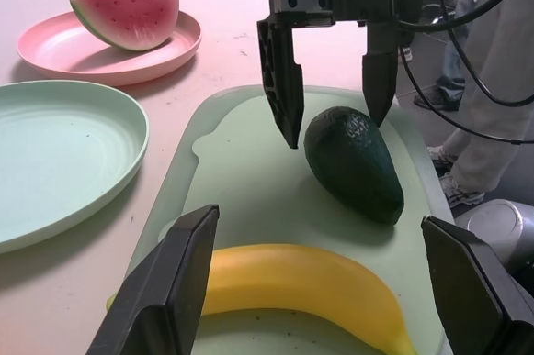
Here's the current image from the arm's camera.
Input: If I flick the avocado sideways toward whichever left-or-right border of the image is closest, does it go right or left? Return JSON.
Output: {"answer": "right"}
Input: Which side should I shove the avocado from, right or left, so it slides out of the frame across the more distant side edge? Return JSON.
Output: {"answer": "right"}
Input: Which direction, right or left in the image, do you nudge the watermelon wedge to move it nearer the banana? Return JSON.
Output: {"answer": "right"}
Input: Would the watermelon wedge need a longer hook than the avocado to pull it in to the camera? Return JSON.
Output: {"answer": "yes"}
Input: With only the camera's flash lighting them and equally reflective surfaces, which should I tell someone will look brighter, the banana or the watermelon wedge? Return JSON.
Output: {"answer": "the banana"}
Input: If the watermelon wedge were pushed to the left in the image, would it end up nearer the photo's centre? Return JSON.
Output: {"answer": "no"}
